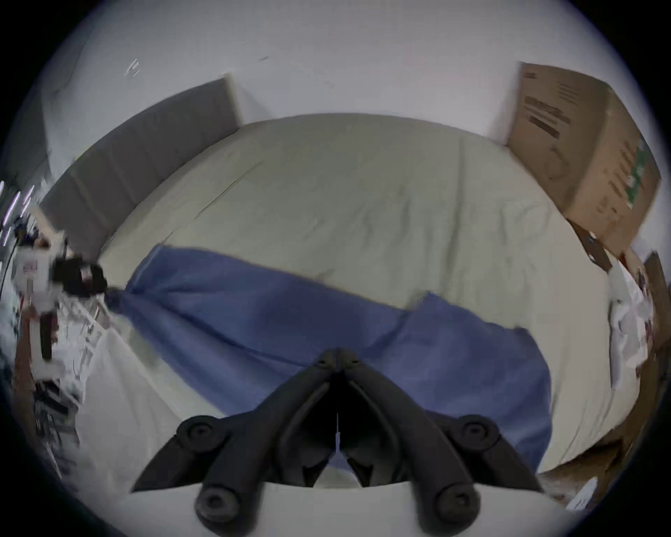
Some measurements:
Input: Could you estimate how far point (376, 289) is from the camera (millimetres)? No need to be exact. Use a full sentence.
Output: Point (376, 289) sits 227 mm from the camera.
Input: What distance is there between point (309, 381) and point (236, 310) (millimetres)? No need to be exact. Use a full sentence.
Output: Measured point to point, point (309, 381) and point (236, 310) are 179 mm apart.
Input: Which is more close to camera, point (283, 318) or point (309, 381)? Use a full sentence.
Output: Between point (283, 318) and point (309, 381), the lens is nearest to point (309, 381).
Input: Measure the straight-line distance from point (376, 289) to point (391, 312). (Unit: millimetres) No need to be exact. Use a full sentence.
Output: The estimated distance from point (391, 312) to point (376, 289) is 34 mm.
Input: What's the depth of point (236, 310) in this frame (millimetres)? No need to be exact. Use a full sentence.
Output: In this image, the depth of point (236, 310) is roughly 214 mm.
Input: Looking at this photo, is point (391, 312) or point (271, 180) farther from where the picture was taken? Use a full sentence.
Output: Of point (391, 312) and point (271, 180), the more remote from the camera is point (271, 180).
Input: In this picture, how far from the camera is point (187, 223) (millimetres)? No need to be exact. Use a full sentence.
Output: Seen from the camera, point (187, 223) lies at a depth of 344 mm.
